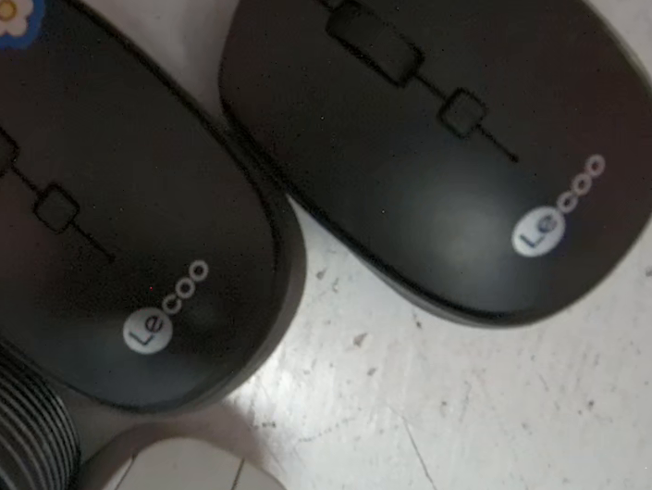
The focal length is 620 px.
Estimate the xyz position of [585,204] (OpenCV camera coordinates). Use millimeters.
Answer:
(45, -7, 136)

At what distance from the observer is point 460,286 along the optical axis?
13.7 cm

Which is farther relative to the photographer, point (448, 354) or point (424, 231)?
point (448, 354)

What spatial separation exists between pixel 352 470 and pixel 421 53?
0.339 ft

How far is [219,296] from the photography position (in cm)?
11.7

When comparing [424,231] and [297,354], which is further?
[297,354]

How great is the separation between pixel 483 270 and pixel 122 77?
0.078 metres

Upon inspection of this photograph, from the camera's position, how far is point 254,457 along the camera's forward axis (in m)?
0.164

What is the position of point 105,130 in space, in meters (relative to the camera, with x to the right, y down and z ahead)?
(-0.038, -0.019, 0.105)

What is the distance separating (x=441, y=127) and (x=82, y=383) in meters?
0.081

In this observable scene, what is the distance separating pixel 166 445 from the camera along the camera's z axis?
135mm

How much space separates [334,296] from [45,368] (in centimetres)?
7.2

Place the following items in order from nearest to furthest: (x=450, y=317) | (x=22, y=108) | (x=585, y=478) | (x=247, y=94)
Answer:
(x=22, y=108) < (x=247, y=94) < (x=450, y=317) < (x=585, y=478)

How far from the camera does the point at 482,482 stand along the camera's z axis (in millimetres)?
192

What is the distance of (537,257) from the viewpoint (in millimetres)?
137

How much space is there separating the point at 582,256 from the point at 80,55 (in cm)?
10.2

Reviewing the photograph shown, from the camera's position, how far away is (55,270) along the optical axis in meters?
0.106

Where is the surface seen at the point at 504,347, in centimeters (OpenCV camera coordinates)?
(4.2, 2.5, 18.0)

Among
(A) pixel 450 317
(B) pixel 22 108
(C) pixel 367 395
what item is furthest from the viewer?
(C) pixel 367 395

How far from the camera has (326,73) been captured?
12.2 cm

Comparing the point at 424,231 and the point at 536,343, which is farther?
the point at 536,343

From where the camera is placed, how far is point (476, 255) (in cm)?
13.4

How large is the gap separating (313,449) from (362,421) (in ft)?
0.047
